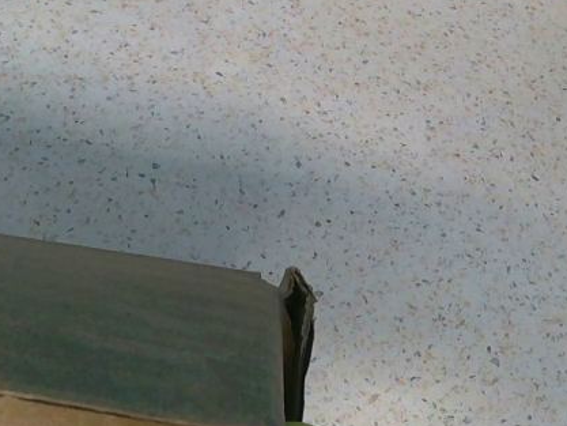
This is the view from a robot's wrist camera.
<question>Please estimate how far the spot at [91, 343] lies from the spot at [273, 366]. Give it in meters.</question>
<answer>about 0.026m</answer>
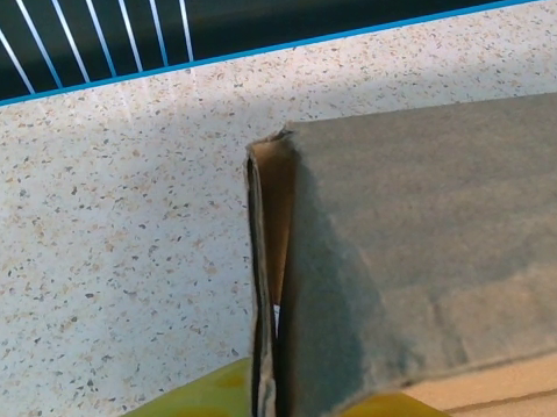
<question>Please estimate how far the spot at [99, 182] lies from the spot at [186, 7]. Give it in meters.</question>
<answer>about 0.130m</answer>
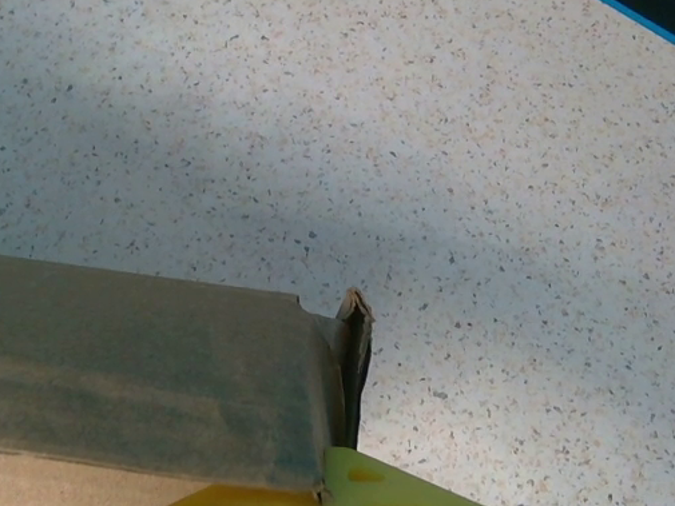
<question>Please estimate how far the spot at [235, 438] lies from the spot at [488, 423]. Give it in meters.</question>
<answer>about 0.223m</answer>
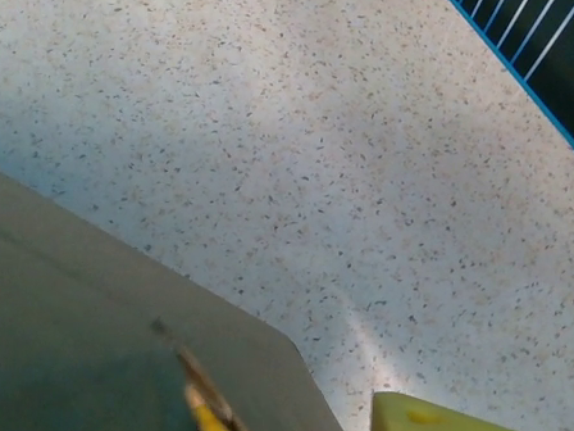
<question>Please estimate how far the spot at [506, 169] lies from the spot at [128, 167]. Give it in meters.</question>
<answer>about 0.233m</answer>
